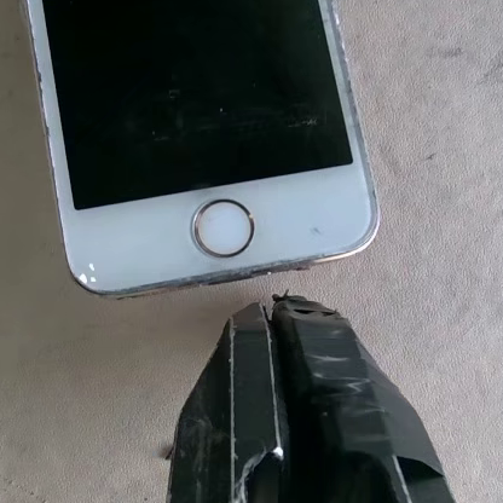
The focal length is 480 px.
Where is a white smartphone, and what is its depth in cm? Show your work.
Position in the image: (209, 155)
Endpoints: (49, 148), (352, 100)
Size in pixels = sqrt((352 - 49)^2 + (148 - 100)^2) = 307 px
True size ≈ 5.6 cm
Distance from the camera = focal length * true size / size in pixels = 480 * 5.6 / 307 = 8.8 cm
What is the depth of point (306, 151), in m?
0.088
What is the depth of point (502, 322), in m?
0.108
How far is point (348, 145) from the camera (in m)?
0.088
